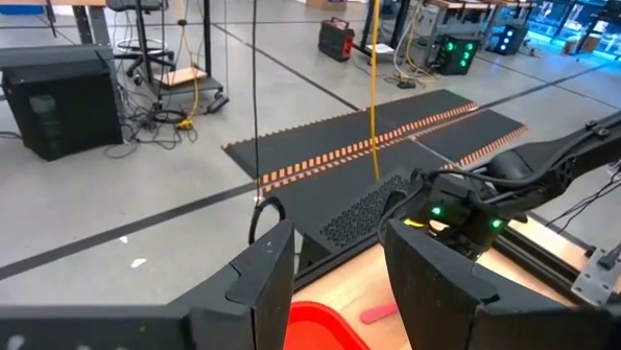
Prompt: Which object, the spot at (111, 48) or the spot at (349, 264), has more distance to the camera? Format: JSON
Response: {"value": "spot at (111, 48)"}

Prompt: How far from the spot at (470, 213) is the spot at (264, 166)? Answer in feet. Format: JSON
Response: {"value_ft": 6.3}

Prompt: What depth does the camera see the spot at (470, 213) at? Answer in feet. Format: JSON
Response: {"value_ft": 1.4}

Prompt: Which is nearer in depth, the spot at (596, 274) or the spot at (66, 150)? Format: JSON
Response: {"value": "spot at (596, 274)"}

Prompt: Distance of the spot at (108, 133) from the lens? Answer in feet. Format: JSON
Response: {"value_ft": 7.3}

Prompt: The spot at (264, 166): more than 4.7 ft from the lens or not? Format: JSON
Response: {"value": true}

